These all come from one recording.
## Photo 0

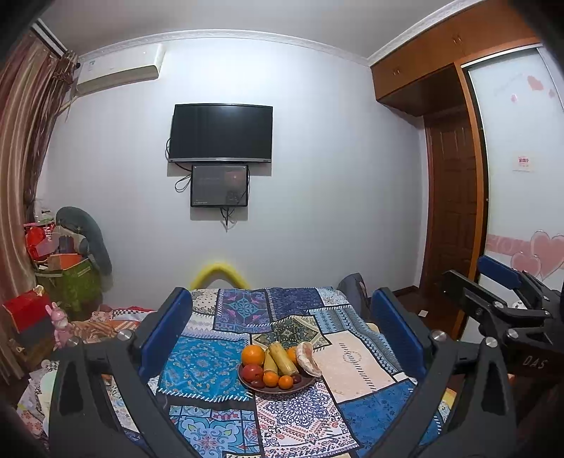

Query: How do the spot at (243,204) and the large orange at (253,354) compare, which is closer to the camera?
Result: Comparing the spot at (243,204) and the large orange at (253,354), the smaller distance from the camera belongs to the large orange at (253,354).
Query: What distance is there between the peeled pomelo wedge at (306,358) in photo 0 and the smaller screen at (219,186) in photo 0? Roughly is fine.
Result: In the real scene, the peeled pomelo wedge at (306,358) in photo 0 and the smaller screen at (219,186) in photo 0 are separated by 1.2 m, point to point.
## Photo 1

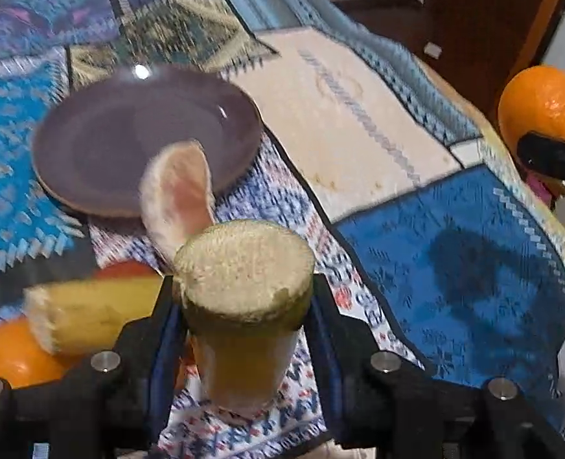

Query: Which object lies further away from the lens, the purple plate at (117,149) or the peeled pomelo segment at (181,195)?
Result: Looking at the purple plate at (117,149) and the peeled pomelo segment at (181,195), the one further back is the purple plate.
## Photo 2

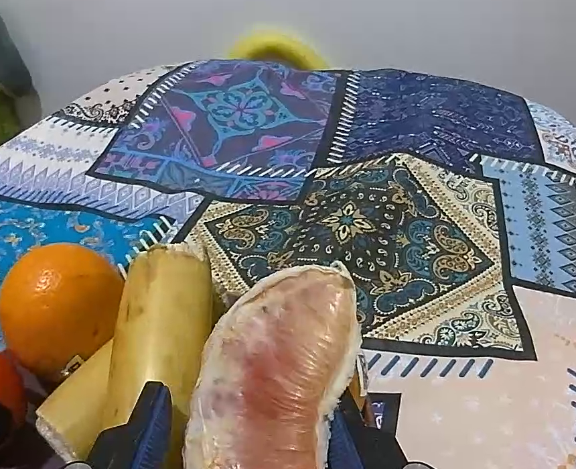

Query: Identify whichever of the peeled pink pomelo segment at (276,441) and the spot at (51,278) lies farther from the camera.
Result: Comparing how far the peeled pink pomelo segment at (276,441) and the spot at (51,278) are from the camera, the farther is the spot at (51,278).
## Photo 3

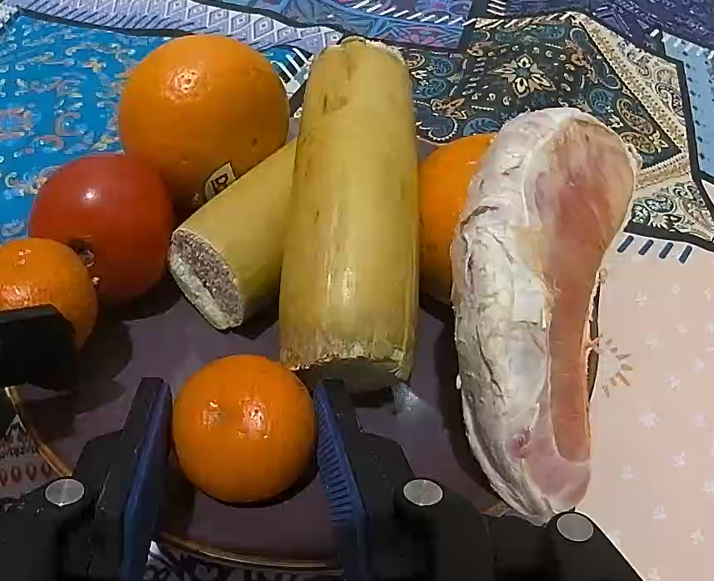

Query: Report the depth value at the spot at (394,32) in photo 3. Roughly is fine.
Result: Along the camera's viewing axis, the spot at (394,32) in photo 3 is 0.3 m out.
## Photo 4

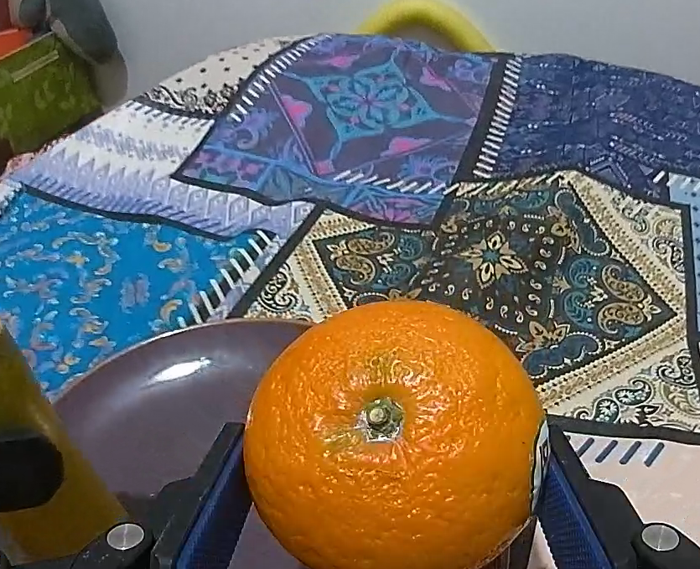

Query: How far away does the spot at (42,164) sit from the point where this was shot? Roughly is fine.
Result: As far as I can tell, the spot at (42,164) is 0.4 m from the camera.
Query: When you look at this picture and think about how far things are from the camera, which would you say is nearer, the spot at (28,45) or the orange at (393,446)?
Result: Of the spot at (28,45) and the orange at (393,446), the lower depth value goes to the orange at (393,446).
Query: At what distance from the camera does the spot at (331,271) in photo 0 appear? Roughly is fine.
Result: The estimated depth of the spot at (331,271) in photo 0 from the camera is 1.8 m.
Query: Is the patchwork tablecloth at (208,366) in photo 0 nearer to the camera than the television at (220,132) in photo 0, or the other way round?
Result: Comparing the television at (220,132) in photo 0 and the patchwork tablecloth at (208,366) in photo 0, the smaller distance from the camera belongs to the patchwork tablecloth.
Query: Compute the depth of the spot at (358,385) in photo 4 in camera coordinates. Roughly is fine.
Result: The distance from the camera to the spot at (358,385) in photo 4 is 0.1 m.
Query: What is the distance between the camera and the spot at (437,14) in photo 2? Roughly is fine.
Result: The spot at (437,14) in photo 2 appears at a camera distance of 1.0 m.
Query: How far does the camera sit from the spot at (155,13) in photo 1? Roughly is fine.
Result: The estimated depth of the spot at (155,13) in photo 1 from the camera is 0.4 m.
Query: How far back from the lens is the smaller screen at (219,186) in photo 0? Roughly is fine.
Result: The camera's distance to the smaller screen at (219,186) in photo 0 comes out to 1.4 m.
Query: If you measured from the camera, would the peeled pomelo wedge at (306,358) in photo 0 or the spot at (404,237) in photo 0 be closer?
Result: In the depth comparison of the peeled pomelo wedge at (306,358) in photo 0 and the spot at (404,237) in photo 0, the closer one is the peeled pomelo wedge at (306,358) in photo 0.
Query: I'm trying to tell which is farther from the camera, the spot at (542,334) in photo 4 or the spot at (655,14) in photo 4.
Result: Of the spot at (542,334) in photo 4 and the spot at (655,14) in photo 4, the more remote from the camera is the spot at (655,14) in photo 4.
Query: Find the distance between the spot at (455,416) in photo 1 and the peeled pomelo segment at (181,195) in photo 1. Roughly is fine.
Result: Between the spot at (455,416) in photo 1 and the peeled pomelo segment at (181,195) in photo 1, the distance is 0.2 m.
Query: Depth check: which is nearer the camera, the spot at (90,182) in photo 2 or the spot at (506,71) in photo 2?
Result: Looking at the spot at (90,182) in photo 2 and the spot at (506,71) in photo 2, the camera sits closer to the spot at (90,182) in photo 2.
